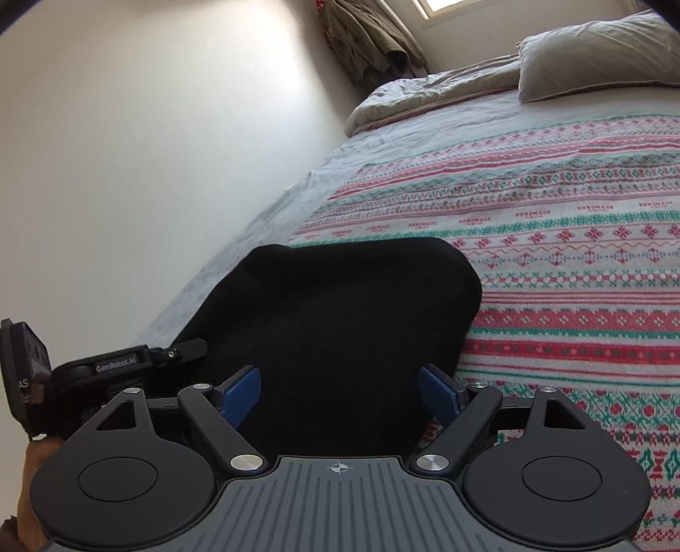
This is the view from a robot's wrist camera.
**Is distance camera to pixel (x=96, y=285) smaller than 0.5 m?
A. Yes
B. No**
B.

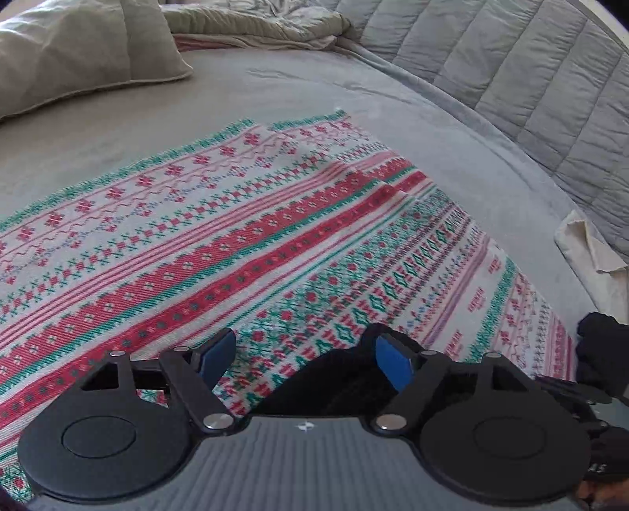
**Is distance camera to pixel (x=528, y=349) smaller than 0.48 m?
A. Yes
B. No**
A.

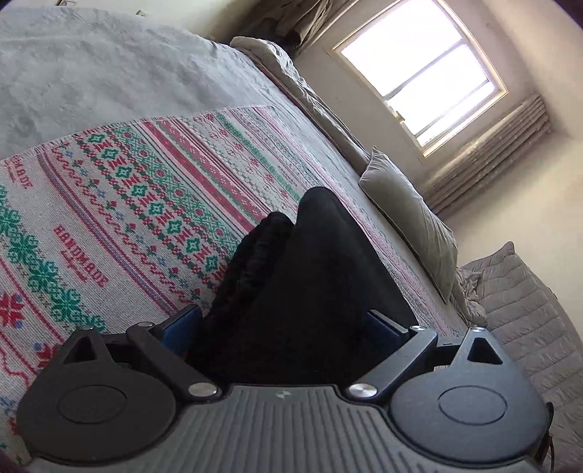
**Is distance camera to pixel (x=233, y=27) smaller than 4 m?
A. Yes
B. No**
A.

